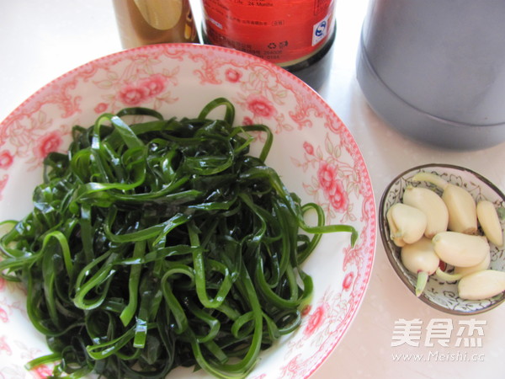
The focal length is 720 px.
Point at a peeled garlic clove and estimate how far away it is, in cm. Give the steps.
Position in the image: (460, 248)
Opposite edges: (433, 244), (489, 253)
Apparent size = sqrt((489 - 433)^2 + (253 - 244)^2) = 57 px
Physical size: about 2.9 cm
Distance from the camera = focal length * physical size / apparent size = 720 * 2.9 / 57 = 36.6 cm
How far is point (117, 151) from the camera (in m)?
0.399
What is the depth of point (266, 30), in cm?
38.4
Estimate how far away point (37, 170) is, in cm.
39.8
